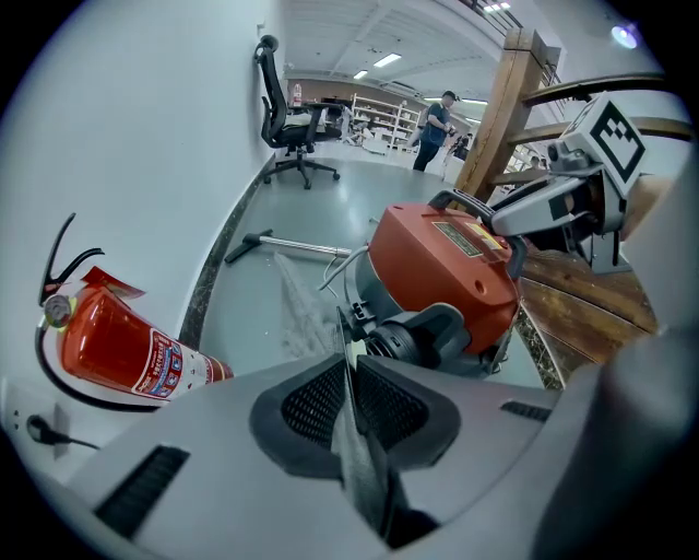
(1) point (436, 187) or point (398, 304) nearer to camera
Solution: point (398, 304)
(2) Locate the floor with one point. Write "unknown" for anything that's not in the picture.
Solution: (262, 284)
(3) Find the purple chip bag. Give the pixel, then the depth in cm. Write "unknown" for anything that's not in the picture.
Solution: unknown
